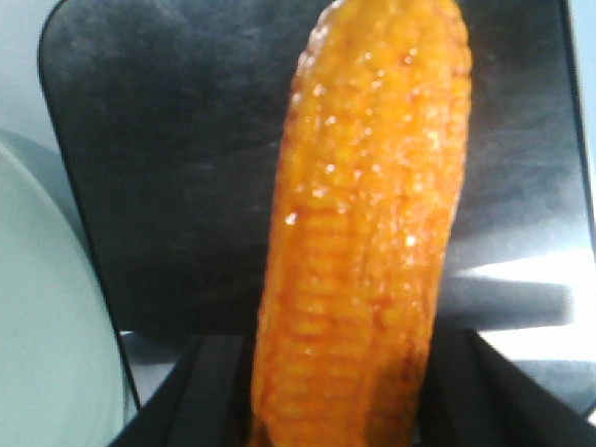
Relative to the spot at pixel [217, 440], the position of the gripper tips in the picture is higher.
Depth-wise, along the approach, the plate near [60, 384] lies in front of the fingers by 0.063 m.
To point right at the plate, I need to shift 0.103 m to the left and 0.051 m down.
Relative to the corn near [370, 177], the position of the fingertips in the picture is lower.
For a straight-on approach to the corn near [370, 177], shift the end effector 0.006 m to the right and 0.049 m up.
